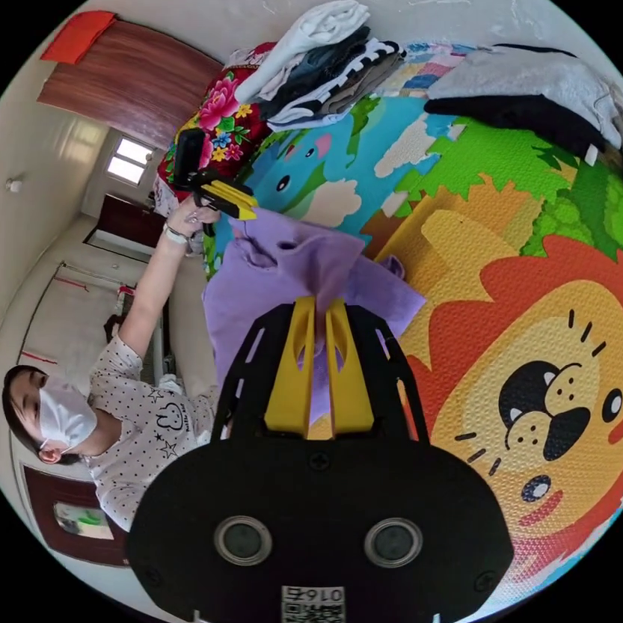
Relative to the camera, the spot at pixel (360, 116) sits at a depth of 32 cm.
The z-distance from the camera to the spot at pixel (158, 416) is 46 cm.
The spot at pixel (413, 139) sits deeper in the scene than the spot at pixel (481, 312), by 8 cm.
